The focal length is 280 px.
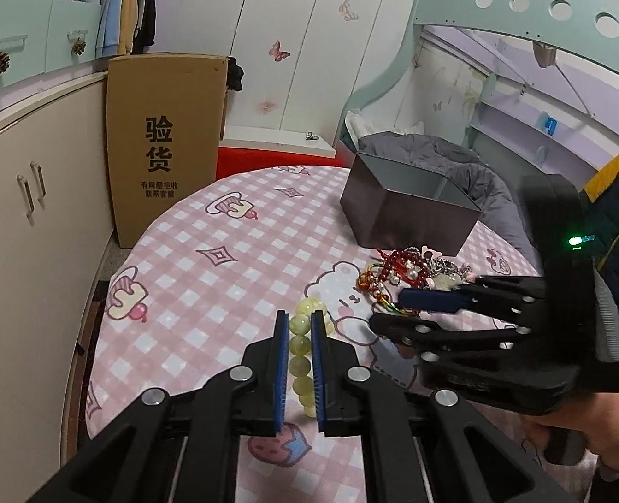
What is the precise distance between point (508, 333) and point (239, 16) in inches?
68.62

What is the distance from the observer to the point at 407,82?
5.349 ft

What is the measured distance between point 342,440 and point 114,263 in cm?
122.5

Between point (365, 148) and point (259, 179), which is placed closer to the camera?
point (259, 179)

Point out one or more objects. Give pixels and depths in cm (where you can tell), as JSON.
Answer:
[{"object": "pink checked tablecloth", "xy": [215, 296], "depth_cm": 19.4}, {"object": "grey box", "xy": [408, 207], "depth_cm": 26.3}, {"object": "cardboard carton", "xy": [164, 147], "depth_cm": 89.8}, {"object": "cream cabinets", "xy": [7, 239]}, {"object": "pale yellow bead bracelet", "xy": [301, 359]}]

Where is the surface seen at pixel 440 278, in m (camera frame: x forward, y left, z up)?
(0.268, -0.134, -0.027)

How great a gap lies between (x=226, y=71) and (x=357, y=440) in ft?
3.33

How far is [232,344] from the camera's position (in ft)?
0.55

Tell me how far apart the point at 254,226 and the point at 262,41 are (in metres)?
1.55

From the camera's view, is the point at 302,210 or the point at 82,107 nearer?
the point at 302,210

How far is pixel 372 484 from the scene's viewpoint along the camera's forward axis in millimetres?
44

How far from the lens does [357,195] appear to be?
0.30m

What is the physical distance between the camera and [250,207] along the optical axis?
0.29 m

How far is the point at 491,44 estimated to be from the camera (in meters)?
1.45

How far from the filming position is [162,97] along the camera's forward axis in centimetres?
77.4

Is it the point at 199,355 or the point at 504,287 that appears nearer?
the point at 199,355

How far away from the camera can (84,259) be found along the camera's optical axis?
75.7 cm

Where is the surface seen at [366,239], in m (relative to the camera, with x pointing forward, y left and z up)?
(0.282, -0.057, 0.012)
